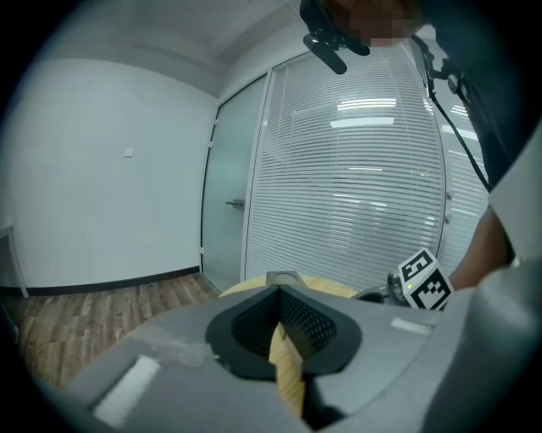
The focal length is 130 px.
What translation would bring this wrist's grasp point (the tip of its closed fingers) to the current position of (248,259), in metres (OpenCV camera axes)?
(-0.197, 0.265, 0.820)

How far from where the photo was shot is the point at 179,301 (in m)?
0.963

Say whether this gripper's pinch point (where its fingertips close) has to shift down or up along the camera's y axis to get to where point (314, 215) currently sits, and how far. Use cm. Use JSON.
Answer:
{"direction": "up", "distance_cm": 6.5}

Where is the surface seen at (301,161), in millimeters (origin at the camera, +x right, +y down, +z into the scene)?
(158, -323, 686)

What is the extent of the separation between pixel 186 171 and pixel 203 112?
2.674 ft

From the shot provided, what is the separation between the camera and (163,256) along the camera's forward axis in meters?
1.197

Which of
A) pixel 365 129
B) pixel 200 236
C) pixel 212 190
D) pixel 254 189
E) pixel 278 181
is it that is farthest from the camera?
pixel 200 236

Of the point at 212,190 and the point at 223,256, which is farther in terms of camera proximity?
the point at 212,190

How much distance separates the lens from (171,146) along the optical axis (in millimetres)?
1088

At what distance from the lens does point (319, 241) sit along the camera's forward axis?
0.624 meters

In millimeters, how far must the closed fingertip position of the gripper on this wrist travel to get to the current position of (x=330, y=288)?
497

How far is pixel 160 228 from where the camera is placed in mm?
1158

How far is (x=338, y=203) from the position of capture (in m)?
0.572

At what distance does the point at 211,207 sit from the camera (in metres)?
1.324

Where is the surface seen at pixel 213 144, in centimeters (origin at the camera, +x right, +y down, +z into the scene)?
(-72.2, -88.9, 133.8)

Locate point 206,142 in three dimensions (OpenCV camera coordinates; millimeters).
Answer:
(-851, -952, 1370)

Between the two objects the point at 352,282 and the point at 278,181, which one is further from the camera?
the point at 278,181

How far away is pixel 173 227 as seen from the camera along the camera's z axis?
1267 millimetres

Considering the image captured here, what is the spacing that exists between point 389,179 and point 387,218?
0.560 feet

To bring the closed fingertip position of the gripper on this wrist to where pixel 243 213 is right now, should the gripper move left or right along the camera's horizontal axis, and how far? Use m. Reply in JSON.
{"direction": "left", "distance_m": 0.240}

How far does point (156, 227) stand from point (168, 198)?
349 mm

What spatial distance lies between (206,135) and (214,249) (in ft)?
4.637

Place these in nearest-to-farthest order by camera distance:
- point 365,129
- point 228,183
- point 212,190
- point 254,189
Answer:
point 365,129 → point 254,189 → point 228,183 → point 212,190

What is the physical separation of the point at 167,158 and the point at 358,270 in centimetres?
189.2

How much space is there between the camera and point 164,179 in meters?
1.117

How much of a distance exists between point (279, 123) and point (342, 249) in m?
0.884
